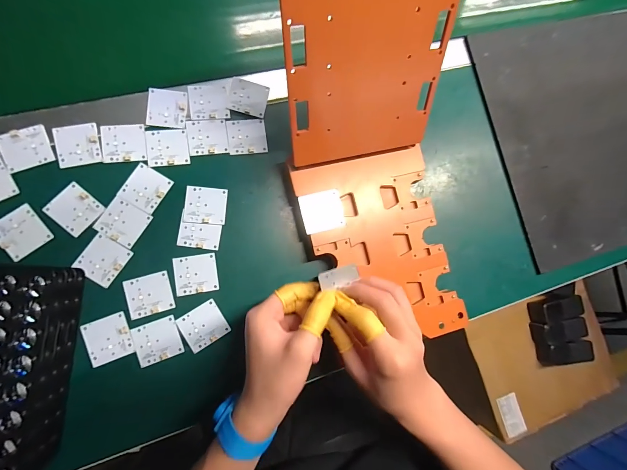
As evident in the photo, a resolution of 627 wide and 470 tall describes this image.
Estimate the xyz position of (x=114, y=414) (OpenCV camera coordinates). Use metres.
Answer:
(-0.224, 0.202, 0.328)

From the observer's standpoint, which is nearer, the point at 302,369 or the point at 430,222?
the point at 302,369

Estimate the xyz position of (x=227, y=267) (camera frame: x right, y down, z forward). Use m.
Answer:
(-0.104, 0.040, 0.352)

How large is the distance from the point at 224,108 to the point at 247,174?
8.8 centimetres

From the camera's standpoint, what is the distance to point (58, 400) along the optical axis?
0.30m

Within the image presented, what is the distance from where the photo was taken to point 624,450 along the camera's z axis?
3.619 ft

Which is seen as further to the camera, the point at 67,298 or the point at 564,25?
the point at 564,25

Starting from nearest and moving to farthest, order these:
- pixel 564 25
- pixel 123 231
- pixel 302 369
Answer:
pixel 302 369 < pixel 123 231 < pixel 564 25

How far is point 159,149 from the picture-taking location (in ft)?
1.15

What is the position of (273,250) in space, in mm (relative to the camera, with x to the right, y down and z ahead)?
(-51, 19, 367)

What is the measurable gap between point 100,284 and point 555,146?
2.060 feet

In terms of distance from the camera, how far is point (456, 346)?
81.6cm

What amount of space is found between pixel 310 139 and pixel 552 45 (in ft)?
1.47

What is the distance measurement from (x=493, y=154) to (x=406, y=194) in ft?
0.55

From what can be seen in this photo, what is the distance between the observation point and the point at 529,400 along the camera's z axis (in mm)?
785

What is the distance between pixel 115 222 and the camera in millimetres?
333

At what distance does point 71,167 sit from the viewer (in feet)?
1.09

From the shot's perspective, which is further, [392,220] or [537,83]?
[537,83]

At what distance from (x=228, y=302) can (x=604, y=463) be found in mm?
1562

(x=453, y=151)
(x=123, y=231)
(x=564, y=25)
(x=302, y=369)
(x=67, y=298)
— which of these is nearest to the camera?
(x=302, y=369)

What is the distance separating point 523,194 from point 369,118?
274mm

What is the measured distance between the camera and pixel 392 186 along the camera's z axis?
36.0 cm

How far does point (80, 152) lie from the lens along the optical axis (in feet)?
1.09
